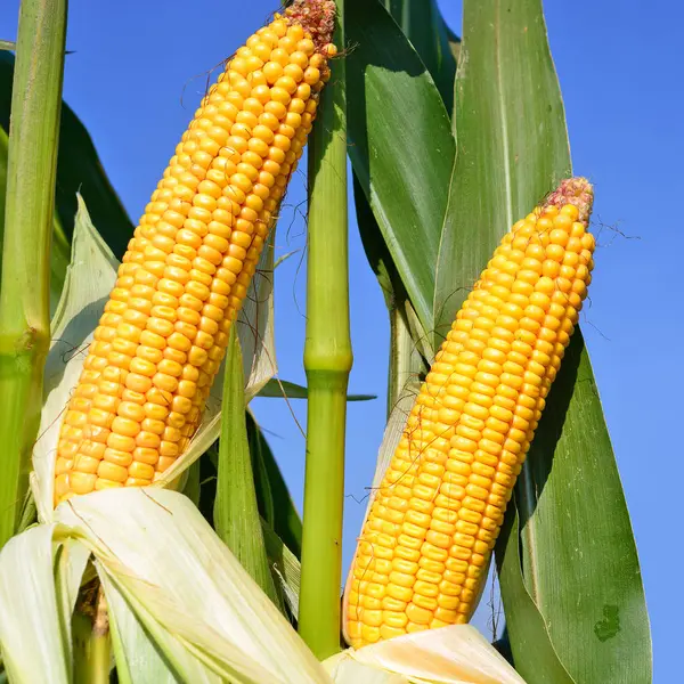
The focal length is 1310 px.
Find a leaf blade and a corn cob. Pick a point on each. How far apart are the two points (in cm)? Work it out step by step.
Leaf blade: at (239, 480), depth ≈ 46.5 cm
Corn cob: at (471, 431), depth ≈ 49.1 cm
Offset across the image ≈ 8.6 cm
Depth offset = 49.1 − 46.5 = 2.6 cm
Straight-line distance = √(offset across the image² + depth offset²) = √(8.6² + 2.6²) = 9.0 cm
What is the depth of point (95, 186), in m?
0.64
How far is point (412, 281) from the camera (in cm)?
56.7
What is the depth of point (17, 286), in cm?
47.2
